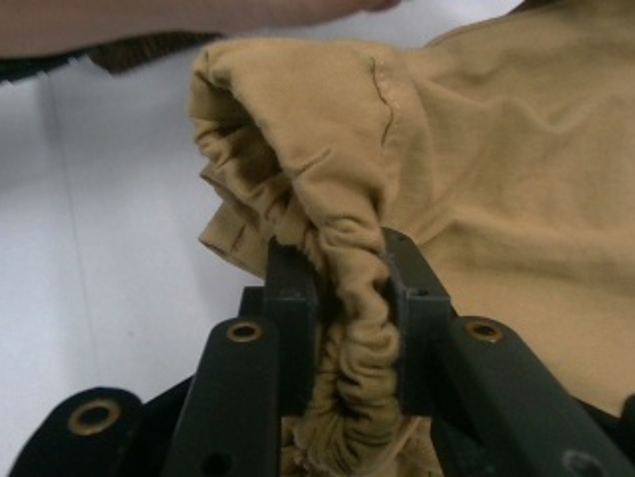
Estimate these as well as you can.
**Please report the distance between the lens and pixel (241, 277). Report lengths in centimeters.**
18.2 centimeters

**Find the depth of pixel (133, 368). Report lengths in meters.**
0.168 meters

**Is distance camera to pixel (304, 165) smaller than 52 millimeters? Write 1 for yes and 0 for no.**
0

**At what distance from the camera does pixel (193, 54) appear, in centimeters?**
24.1 centimeters

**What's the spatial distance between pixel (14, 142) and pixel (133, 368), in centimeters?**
14.7 centimeters

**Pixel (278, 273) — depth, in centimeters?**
8.1 centimeters

